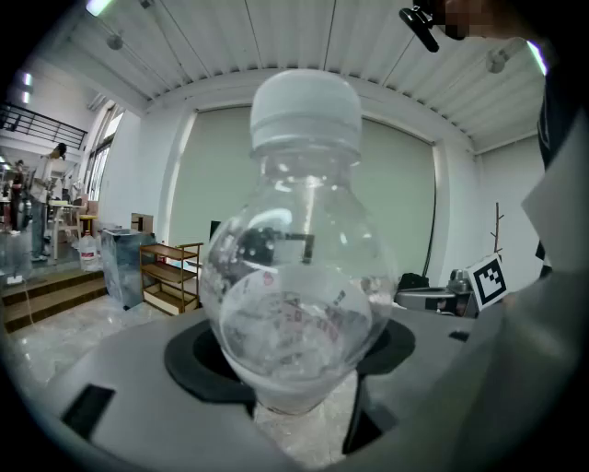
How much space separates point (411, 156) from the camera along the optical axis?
4.780 feet

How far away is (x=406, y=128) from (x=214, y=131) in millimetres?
2695

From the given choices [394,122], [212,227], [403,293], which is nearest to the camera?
[403,293]

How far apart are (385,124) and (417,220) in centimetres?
140.2

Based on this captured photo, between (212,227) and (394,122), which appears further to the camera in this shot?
(394,122)

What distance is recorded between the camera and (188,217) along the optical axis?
1.554 m

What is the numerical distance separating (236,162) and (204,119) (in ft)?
3.350

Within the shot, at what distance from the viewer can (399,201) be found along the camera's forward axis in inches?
59.43

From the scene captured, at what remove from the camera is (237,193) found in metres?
1.533

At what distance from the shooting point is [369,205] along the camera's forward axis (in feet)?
4.965

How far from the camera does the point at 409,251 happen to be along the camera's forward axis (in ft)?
5.098

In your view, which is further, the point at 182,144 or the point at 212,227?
the point at 182,144

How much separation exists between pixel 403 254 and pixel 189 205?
9.506 feet

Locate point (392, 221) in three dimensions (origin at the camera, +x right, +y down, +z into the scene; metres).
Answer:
(1.225, -0.163, 1.528)

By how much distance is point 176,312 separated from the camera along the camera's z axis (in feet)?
3.715

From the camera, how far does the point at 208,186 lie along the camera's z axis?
153.0cm

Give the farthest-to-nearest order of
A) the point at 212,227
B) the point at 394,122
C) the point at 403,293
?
the point at 394,122 > the point at 212,227 > the point at 403,293

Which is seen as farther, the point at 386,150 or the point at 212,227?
the point at 386,150

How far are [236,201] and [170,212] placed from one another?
39.66 inches

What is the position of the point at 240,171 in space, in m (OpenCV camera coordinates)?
(-0.645, -0.751, 1.518)

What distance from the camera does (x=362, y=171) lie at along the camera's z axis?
1486mm

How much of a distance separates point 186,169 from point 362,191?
7.575ft

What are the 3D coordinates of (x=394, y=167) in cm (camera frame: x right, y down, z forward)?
(129.7, -87.8, 147.7)
